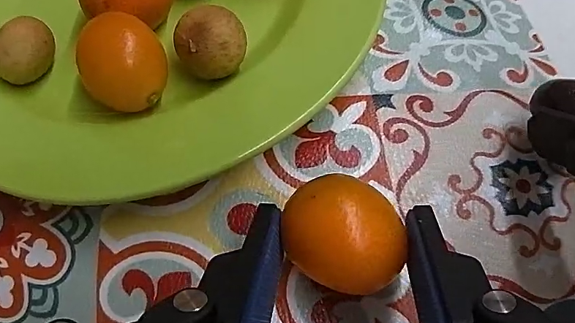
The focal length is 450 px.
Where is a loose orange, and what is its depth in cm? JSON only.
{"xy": [346, 236], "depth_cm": 10.6}
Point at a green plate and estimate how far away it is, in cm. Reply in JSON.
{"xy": [57, 148], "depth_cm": 12.7}
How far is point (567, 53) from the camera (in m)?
0.205
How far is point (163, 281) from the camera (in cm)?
12.3
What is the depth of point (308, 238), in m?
0.108
